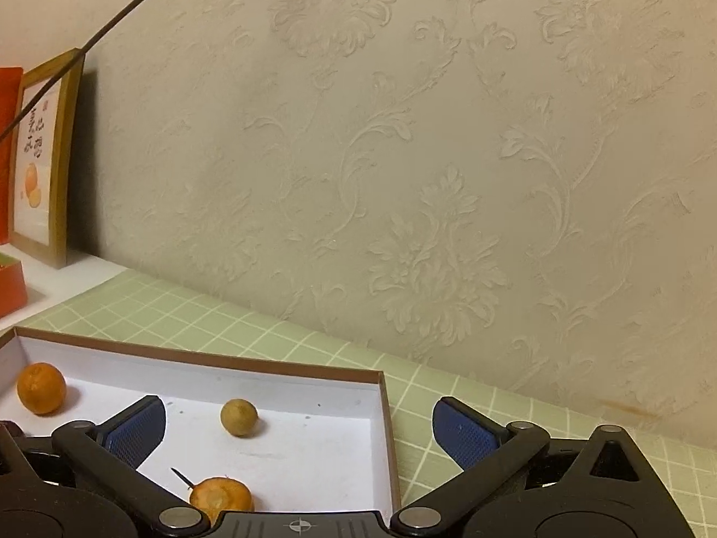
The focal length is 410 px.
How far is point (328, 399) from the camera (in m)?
0.301
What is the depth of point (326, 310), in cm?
44.5
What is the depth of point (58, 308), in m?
0.437
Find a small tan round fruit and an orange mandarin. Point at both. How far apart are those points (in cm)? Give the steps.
Small tan round fruit: pixel (239, 417), depth ≈ 27.5 cm
Orange mandarin: pixel (40, 387), depth ≈ 26.5 cm
Offset in the image plane ≈ 16.0 cm
Depth offset = 27.5 - 26.5 = 1.0 cm
Straight-line distance = sqrt(offset in the image plane^2 + depth offset^2) = sqrt(16.0^2 + 1.0^2) = 16.0 cm
